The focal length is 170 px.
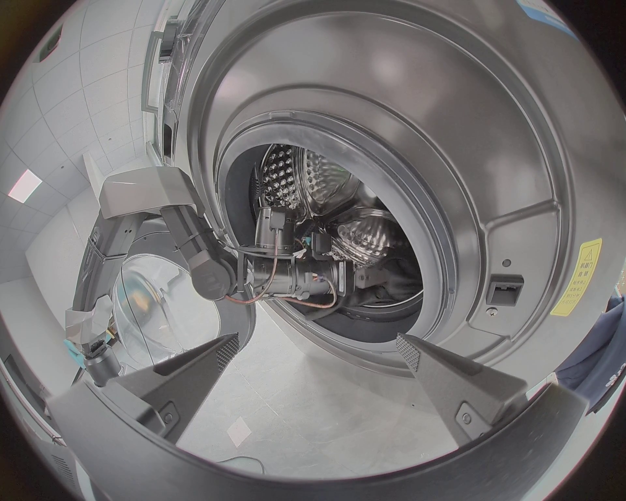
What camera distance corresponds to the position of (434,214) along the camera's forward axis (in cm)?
7.6

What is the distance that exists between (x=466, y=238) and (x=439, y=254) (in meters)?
0.018

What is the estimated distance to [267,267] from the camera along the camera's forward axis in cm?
20.3

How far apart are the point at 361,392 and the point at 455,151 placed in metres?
0.583

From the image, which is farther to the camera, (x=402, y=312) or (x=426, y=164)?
(x=402, y=312)

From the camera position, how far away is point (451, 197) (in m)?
0.067

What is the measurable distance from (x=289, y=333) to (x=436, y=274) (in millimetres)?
479

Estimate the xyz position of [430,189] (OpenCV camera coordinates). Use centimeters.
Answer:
(5.8, -3.0, 7.2)

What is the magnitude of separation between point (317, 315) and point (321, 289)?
0.088 metres

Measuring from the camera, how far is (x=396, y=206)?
0.085m

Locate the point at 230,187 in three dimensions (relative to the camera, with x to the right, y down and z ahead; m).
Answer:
(-0.110, -0.083, 0.201)

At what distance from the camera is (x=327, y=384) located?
0.461 metres

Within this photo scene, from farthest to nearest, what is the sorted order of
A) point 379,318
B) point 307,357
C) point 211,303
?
point 307,357 → point 211,303 → point 379,318

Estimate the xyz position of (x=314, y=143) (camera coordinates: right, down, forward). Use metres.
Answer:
(0.000, -0.063, 0.090)

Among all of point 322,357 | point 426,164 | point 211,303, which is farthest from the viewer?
point 322,357

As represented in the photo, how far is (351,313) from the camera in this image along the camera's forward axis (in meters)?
0.296

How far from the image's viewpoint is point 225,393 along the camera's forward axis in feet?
1.747

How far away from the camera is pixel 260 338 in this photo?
76.2cm

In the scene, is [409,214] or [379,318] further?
[379,318]

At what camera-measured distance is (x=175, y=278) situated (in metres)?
0.284

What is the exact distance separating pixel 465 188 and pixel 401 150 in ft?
0.119

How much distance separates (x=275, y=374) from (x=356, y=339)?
1.714 feet

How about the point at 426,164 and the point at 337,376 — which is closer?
the point at 426,164
